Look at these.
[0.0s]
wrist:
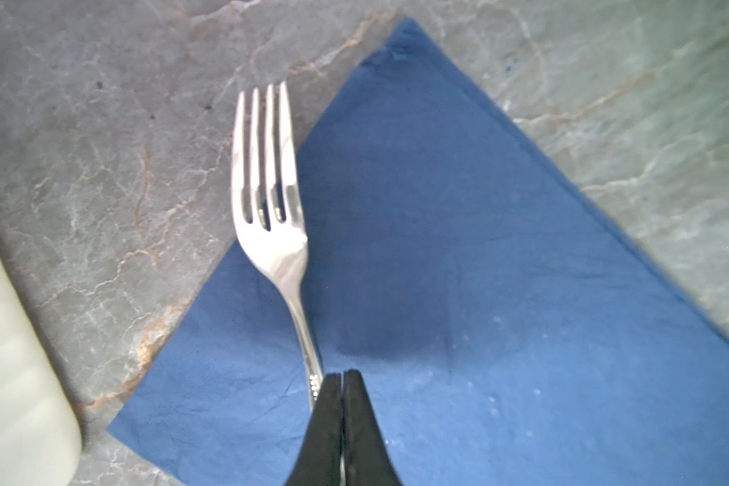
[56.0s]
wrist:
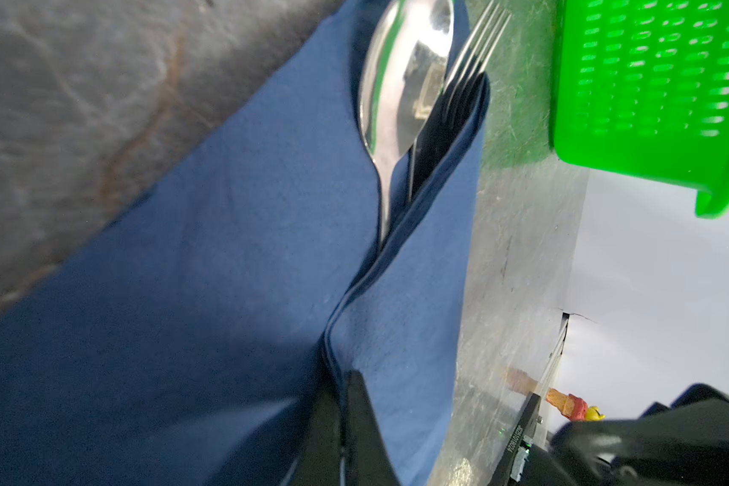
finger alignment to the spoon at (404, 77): 2.0 cm right; 8.7 cm up.
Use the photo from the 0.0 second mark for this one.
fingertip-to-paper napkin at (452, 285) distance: 5.1 cm.
